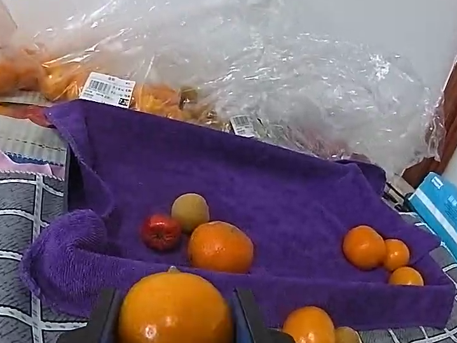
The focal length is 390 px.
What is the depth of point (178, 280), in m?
0.11
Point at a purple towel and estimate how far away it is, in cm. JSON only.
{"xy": [295, 203], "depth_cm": 37.2}
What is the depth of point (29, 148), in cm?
30.9
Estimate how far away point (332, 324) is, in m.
0.20
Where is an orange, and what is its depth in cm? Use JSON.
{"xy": [175, 327], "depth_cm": 9.6}
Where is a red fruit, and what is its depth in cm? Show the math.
Location: (161, 232)
Edge pixels: (141, 226), (180, 238)
Apparent span = sqrt((180 - 141)**2 + (238 - 226)**2) = 41 px
Actual span ~ 2.5 cm
Distance from the camera = focal length * actual span / apparent span = 390 * 2.5 / 41 = 23.8 cm
